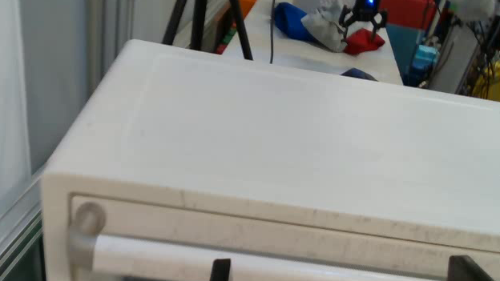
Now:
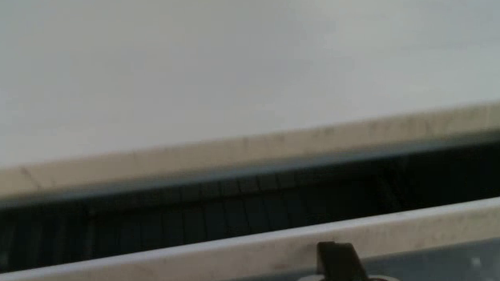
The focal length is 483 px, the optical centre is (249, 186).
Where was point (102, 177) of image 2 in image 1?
[223, 210]
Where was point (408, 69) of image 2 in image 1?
[422, 198]
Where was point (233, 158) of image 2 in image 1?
[303, 220]
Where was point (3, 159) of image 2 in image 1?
[170, 183]
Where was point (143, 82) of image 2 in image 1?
[253, 161]
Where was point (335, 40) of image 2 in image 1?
[378, 168]
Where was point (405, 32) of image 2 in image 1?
[424, 175]
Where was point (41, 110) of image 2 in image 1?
[190, 161]
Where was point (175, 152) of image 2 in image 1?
[271, 207]
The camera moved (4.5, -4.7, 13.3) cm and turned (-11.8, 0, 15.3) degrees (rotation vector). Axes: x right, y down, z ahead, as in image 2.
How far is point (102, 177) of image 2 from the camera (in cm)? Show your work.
Same point in image 1: (223, 210)
Lens distortion: small
Without the rotation = (223, 210) rotated by (11.8, 0, -15.3) degrees = (217, 117)
Shift in x = 217 − 102 = 115 px
Pixels from centre = 217 − 249 = -32 px
Depth = (focal length × move right − pixels from centre × move ahead) ÷ shift = (483 × 4.5 − (-32) × 13.3) ÷ 115 = (2173.5 − (-425.6)) ÷ 115 = 2599.1 ÷ 115 = 22.6 cm
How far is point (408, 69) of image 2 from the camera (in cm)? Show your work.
Same point in image 1: (422, 198)
Lens distortion: small
Without the rotation = (422, 198) rotated by (11.8, 0, -15.3) degrees = (410, 51)
Shift in y = 51 − 69 = -18 px
Pixels from centre = 51 − 186 = -135 px
Depth = (focal length × move down − pixels from centre × move ahead) ÷ shift = (483 × (-4.7) − (-135) × 13.3) ÷ (-18) = (-2270.1 − (-1795.5)) ÷ (-18) = -474.6 ÷ (-18) = 26.4 cm
